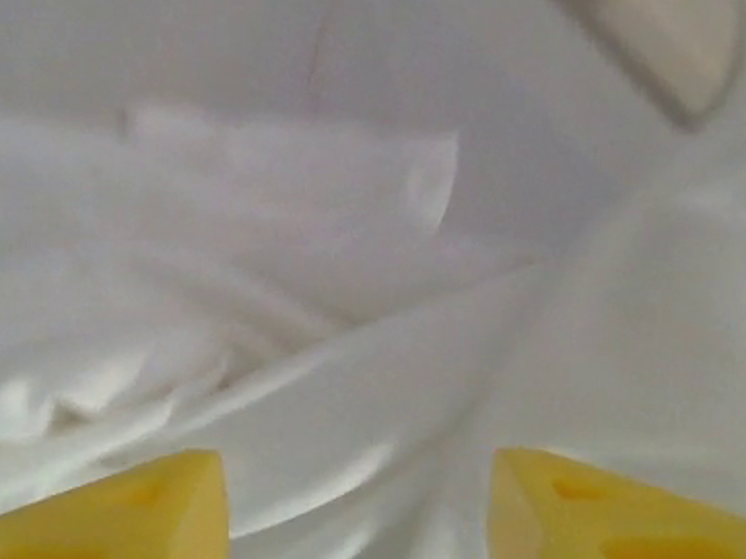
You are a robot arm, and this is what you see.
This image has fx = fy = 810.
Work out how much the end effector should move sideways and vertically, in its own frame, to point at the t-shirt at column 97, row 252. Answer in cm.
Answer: Left: 10.3 cm and down: 9.3 cm
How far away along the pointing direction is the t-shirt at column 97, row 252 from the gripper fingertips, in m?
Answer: 0.213 m
